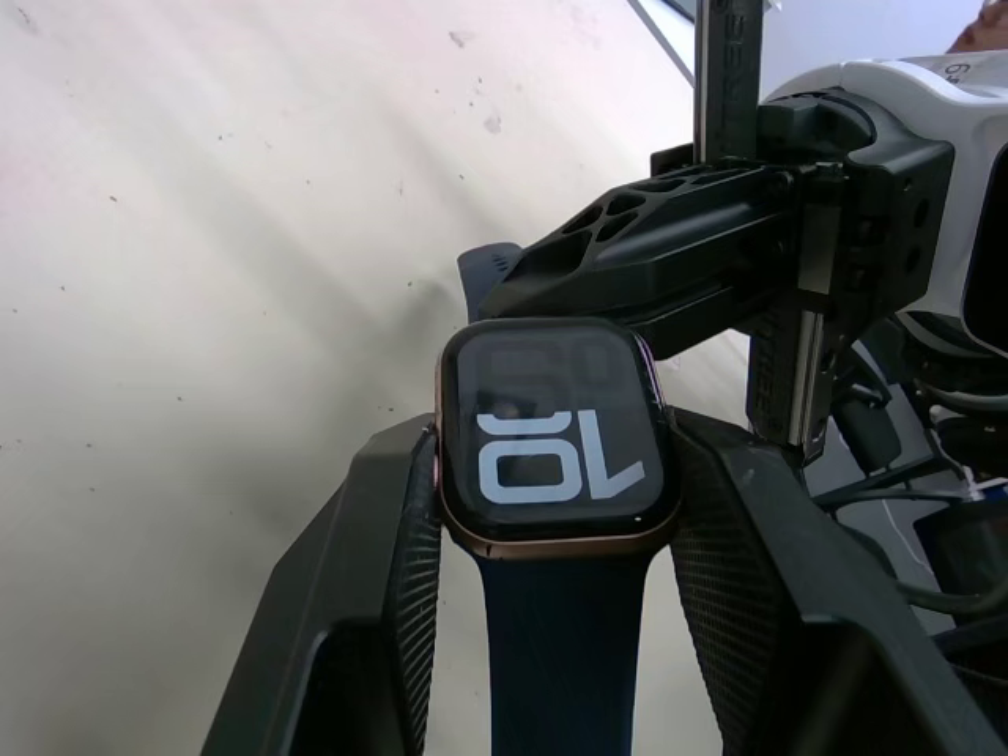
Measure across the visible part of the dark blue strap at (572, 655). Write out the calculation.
True span ≈ 2.1 cm
Opposite edges: (490, 657), (637, 655)
Span in the image = √((637 − 490)² + (657 − 655)²) = 147 px
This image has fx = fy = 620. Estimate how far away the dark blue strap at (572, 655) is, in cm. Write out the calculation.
Distance from the camera = focal length × true span / span in the image = 620 × 2.1 / 147 = 8.9 cm
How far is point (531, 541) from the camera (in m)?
0.081
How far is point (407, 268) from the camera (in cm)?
22.7
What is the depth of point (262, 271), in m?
0.185
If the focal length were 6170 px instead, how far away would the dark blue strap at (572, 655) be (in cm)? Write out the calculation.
Distance from the camera = focal length × true span / span in the image = 6170 × 2.1 / 147 = 88.1 cm
